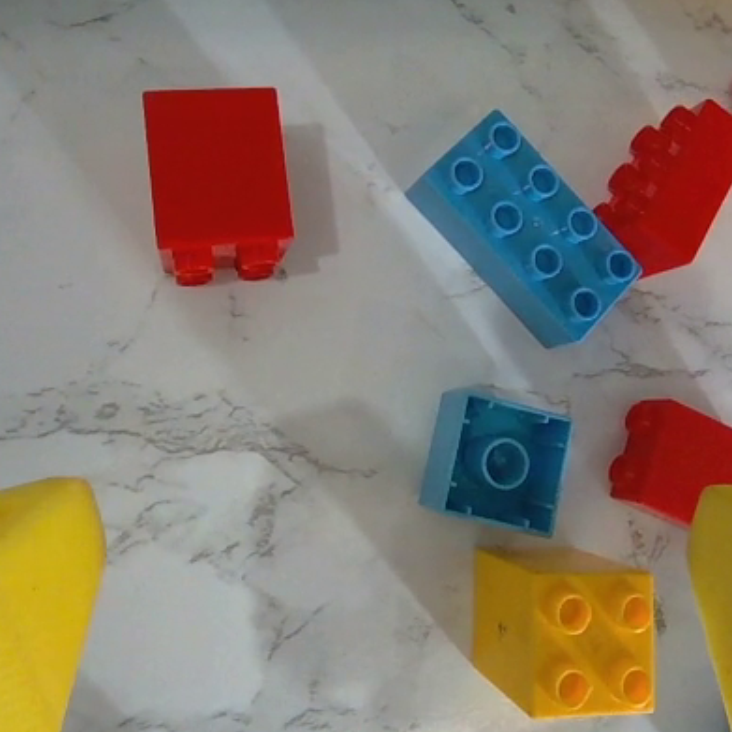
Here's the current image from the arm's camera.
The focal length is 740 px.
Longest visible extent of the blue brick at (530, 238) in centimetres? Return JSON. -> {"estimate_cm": 6.2}
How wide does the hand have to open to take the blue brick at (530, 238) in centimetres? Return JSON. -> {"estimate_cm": 3.4}
